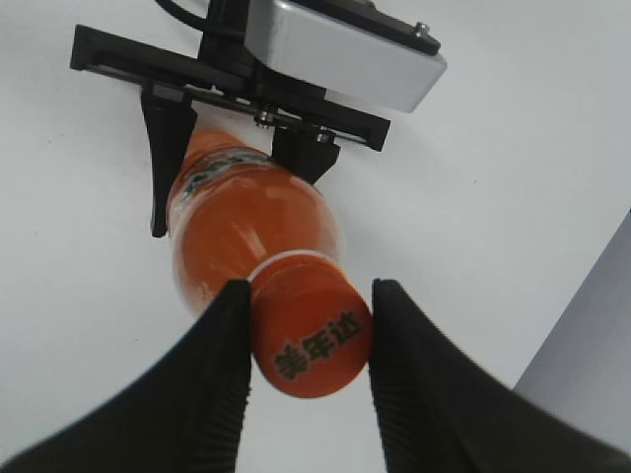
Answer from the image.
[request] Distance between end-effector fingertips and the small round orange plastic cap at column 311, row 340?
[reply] 1.2 centimetres
